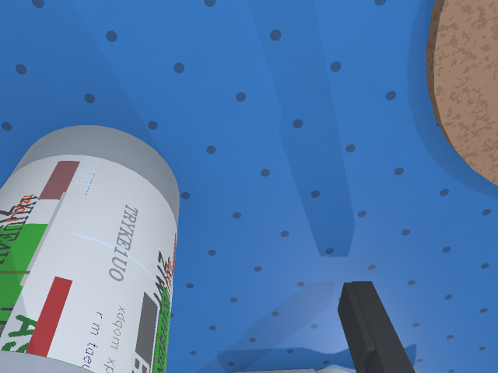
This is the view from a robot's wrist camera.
Q1. Is pixel (438, 294) on the gripper's right or left side?
A1. right

Q2. Is pixel (94, 19) leftward or rightward of the gripper?
A2. left

Q3. What advance is still needed to bring the fingertips level with pixel (438, 294)?
A3. 0.9 cm

Q4. How far does the arm still need to advance before the fingertips are even with pixel (456, 231)?
A4. 0.9 cm

